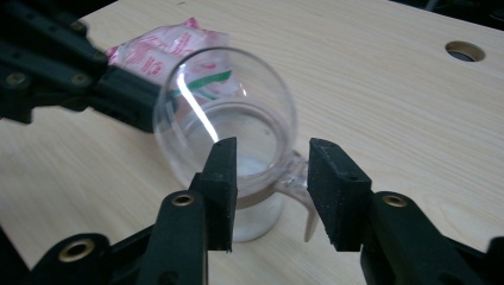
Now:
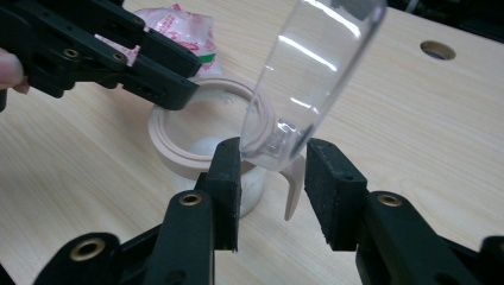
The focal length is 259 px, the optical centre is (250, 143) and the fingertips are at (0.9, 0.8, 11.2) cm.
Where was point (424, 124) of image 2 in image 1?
[451, 133]
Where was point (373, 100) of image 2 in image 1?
[395, 109]
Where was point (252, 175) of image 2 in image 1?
[270, 201]
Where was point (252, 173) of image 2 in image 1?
[269, 200]
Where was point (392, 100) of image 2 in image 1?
[415, 108]
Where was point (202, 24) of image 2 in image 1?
[218, 40]
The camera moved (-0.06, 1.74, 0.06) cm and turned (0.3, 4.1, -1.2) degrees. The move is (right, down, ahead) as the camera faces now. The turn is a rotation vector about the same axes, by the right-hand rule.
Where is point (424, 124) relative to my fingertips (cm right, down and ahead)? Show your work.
Match in image 1: (451, 133)
Lens distortion: small
Without the rotation = (451, 133) rotated by (-0.3, -4.1, 1.2) degrees = (423, 139)
Parallax in y = 139 - 124 = 15 px
Pixels from centre = 139 - 143 = -4 px
Depth = (focal length * move down - pixels from centre * move ahead) / parallax = (259 * 1.74 - (-4) * 0.06) / 15 = (450.66 - (-0.24)) / 15 = 450.9 / 15 = 30.1 cm
Right of the camera ≈ 20.5 cm
Down from the camera ≈ -2.2 cm
From the fingertips = (right, down, depth) - fingertips = (20.5, -2.2, 30.1) - (0.9, 0.8, 11.2) = (19.6, -3.0, 18.9) cm
Would the fingertips close on that exact spot? no
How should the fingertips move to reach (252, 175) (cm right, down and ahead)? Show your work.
Match in image 1: (270, 201)
Lens distortion: small
Without the rotation = (270, 201) rotated by (-0.3, -4.1, 1.2) degrees = (250, 202)
Parallax in y = 202 - 175 = 27 px
Pixels from centre = 202 - 143 = 59 px
Depth = (focal length * move down - pixels from centre * move ahead) / parallax = (259 * 1.74 - 59 * 0.06) / 27 = (450.66 - 3.54) / 27 = 447.12 / 27 = 16.6 cm
Right of the camera = (x - centre x) * depth / focal length = (252 - 250) * 16.6 / 259 = 0.1 cm
Down from the camera = (y - centre y) * depth / focal length = (175 - 143) * 16.6 / 259 = 2.1 cm
From the fingertips = (right, down, depth) - fingertips = (0.1, 2.1, 16.6) - (0.9, 0.8, 11.2) = (-0.8, 1.3, 5.4) cm
Would the fingertips close on that exact spot? no
